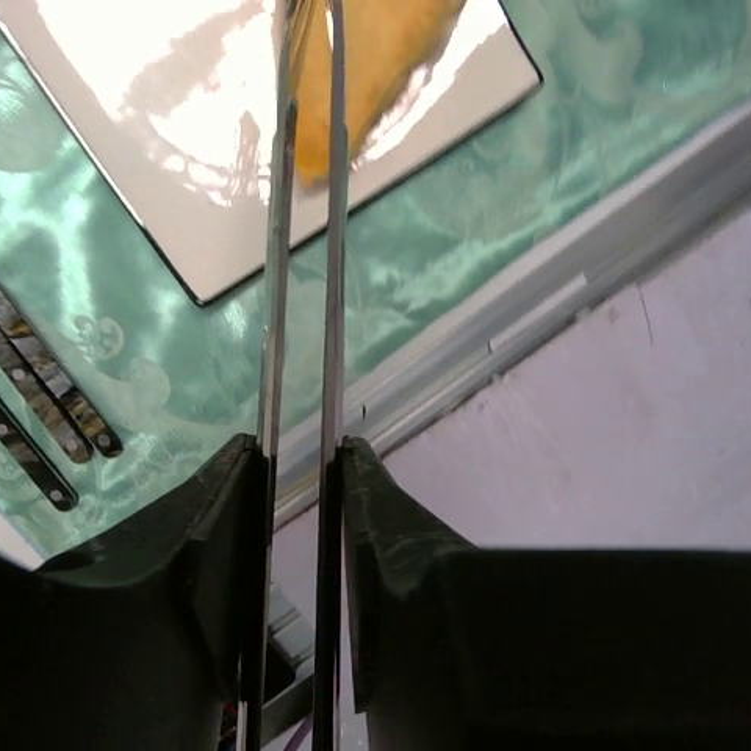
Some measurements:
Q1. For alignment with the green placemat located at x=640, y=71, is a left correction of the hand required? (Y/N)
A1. N

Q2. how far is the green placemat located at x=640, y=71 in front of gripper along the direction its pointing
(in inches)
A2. 10.7 inches

